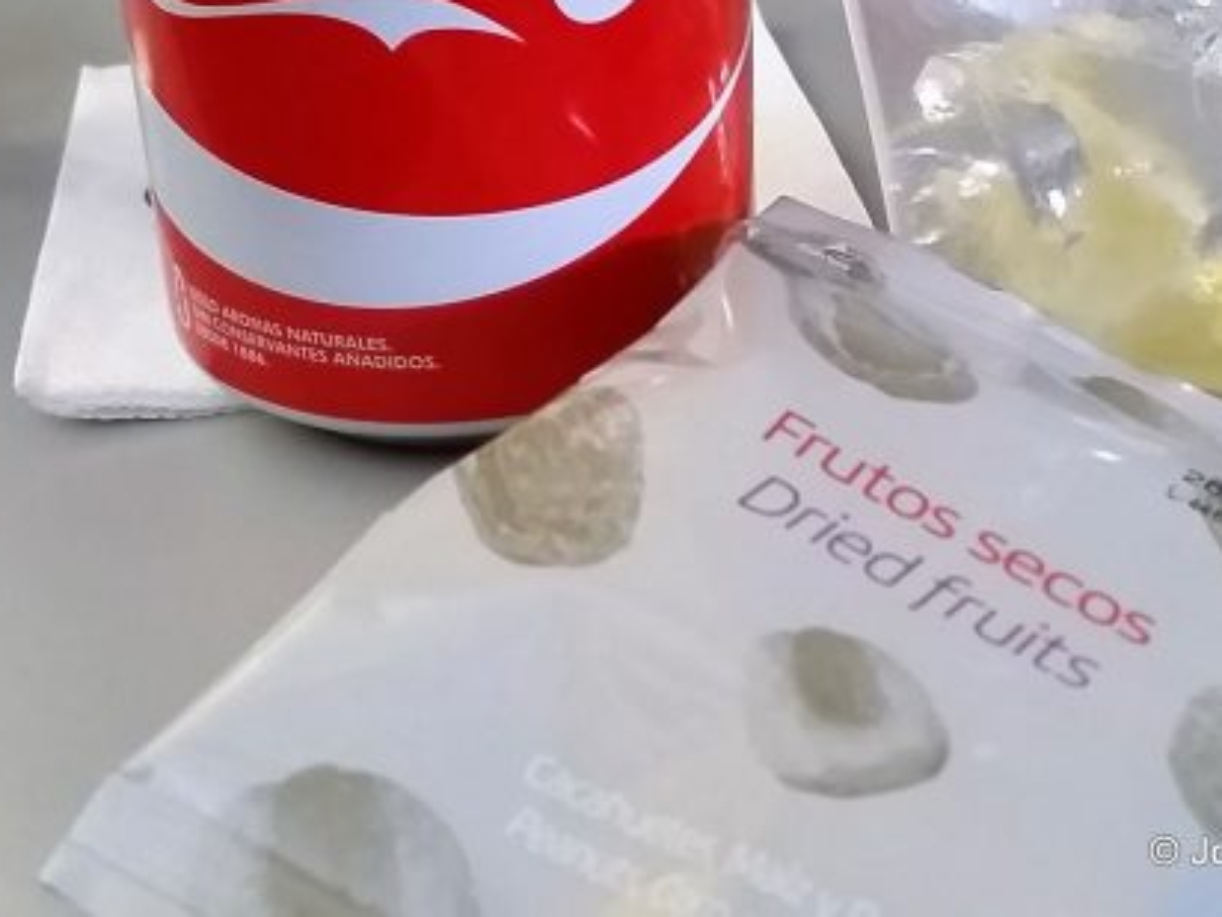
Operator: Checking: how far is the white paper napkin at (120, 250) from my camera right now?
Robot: About 36.8 cm.
